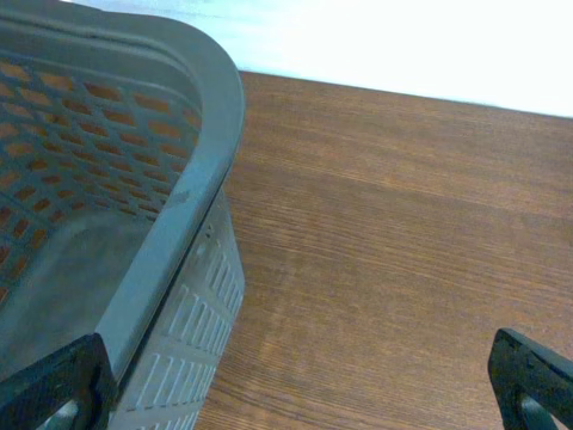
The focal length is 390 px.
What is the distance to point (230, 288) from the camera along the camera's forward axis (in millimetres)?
347

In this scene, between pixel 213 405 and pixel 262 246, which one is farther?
pixel 262 246

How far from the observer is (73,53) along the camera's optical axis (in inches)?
8.91

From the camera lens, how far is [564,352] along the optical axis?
0.36 m

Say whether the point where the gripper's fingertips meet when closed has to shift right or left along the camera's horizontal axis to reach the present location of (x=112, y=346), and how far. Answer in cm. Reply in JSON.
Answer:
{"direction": "left", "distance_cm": 6.0}

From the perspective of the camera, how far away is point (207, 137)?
16.6 centimetres

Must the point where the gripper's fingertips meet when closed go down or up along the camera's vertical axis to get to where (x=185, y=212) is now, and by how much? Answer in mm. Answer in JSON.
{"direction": "up", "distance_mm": 35}

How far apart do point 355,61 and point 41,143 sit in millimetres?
376

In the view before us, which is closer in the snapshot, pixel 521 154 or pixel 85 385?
pixel 85 385

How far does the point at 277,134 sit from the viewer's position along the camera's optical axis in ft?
1.71

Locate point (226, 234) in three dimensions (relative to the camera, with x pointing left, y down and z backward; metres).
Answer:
(0.043, 0.014, -0.280)

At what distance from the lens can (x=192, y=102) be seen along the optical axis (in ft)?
0.70

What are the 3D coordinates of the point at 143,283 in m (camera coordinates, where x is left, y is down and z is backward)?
(0.050, 0.024, -0.138)

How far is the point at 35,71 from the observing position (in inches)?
10.14

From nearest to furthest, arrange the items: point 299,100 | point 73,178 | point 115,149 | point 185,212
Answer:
1. point 185,212
2. point 115,149
3. point 73,178
4. point 299,100

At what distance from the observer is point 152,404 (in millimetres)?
221

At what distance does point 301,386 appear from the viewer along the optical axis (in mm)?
380

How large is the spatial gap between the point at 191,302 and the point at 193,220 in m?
0.11

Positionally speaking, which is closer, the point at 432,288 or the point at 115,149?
the point at 115,149

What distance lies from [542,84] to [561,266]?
22.1cm

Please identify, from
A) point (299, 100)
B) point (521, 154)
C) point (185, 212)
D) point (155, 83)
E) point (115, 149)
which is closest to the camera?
point (185, 212)

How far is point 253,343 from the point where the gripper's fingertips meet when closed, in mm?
326

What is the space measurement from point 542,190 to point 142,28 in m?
0.45

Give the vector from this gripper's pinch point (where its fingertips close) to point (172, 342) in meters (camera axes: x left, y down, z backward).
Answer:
(0.069, 0.040, -0.132)

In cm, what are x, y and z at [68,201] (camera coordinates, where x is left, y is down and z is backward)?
(24.7, -1.6, -44.7)

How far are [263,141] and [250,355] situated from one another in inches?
10.63

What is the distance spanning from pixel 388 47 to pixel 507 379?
1.536ft
